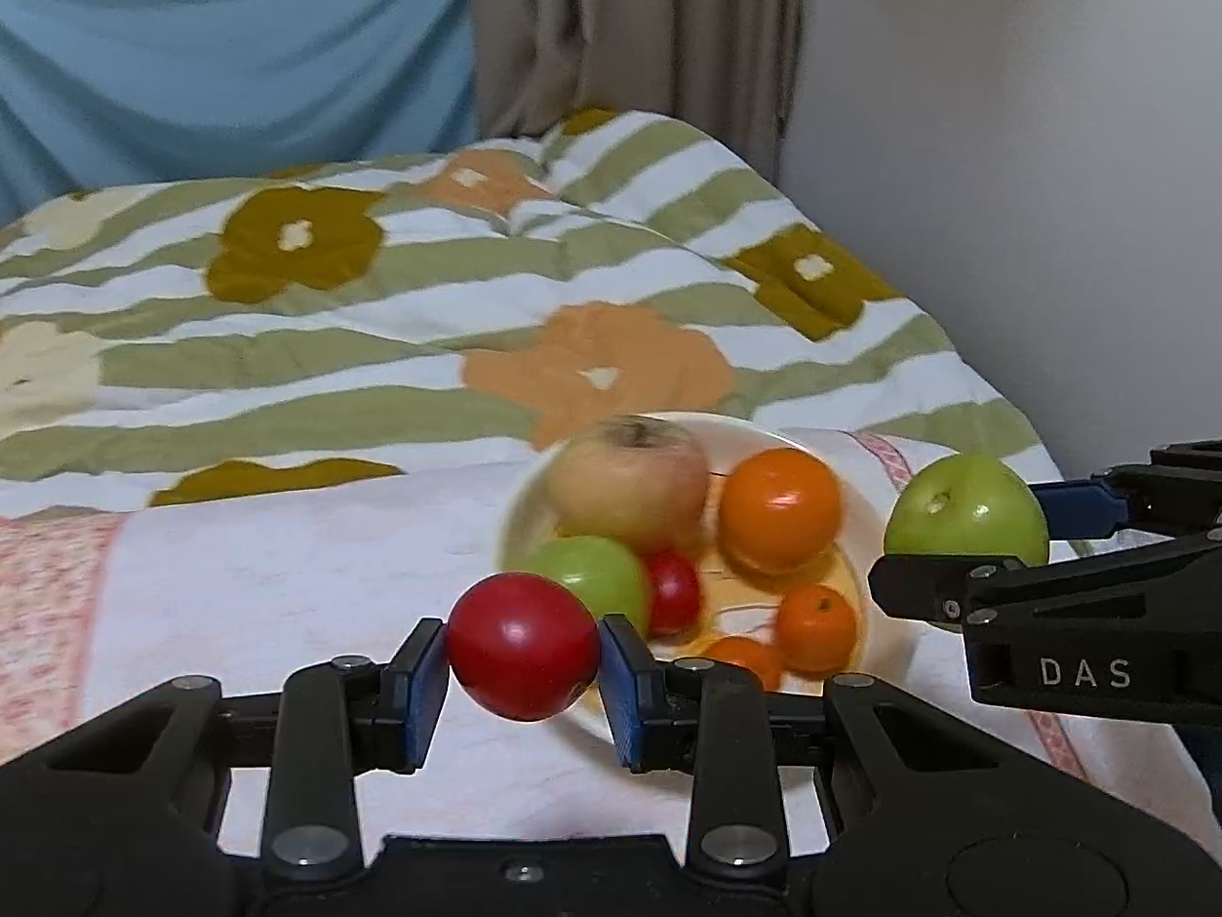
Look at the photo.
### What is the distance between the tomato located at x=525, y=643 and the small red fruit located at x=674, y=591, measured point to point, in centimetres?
Looks like 17.8 centimetres.

